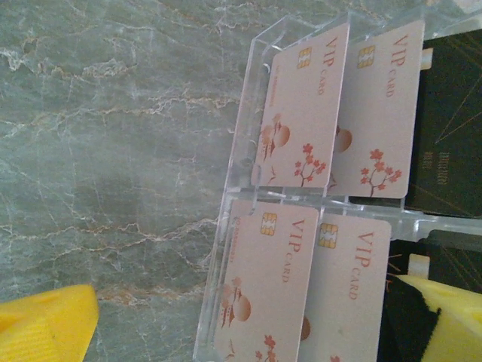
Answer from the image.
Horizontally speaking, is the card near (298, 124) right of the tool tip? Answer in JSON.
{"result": true}
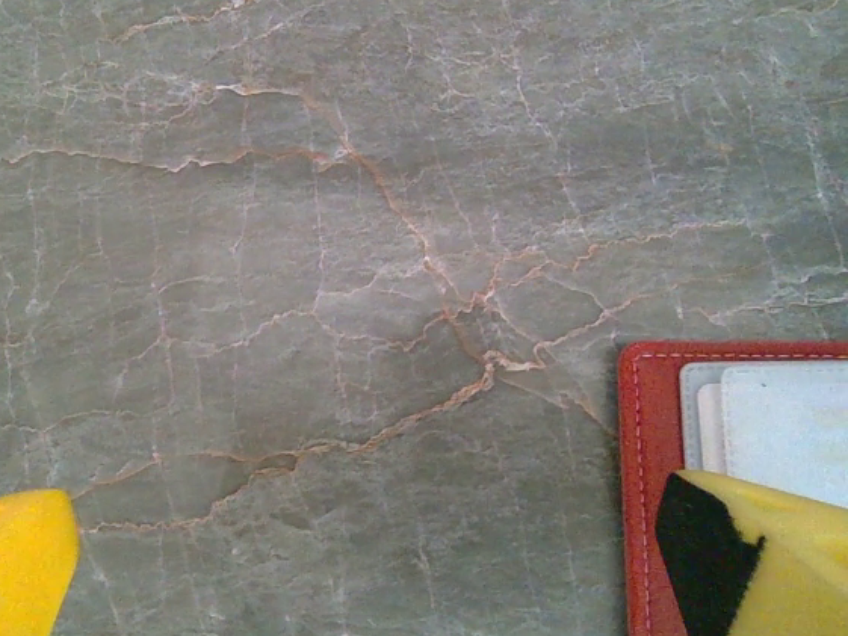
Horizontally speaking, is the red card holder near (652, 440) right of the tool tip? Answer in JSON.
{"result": true}
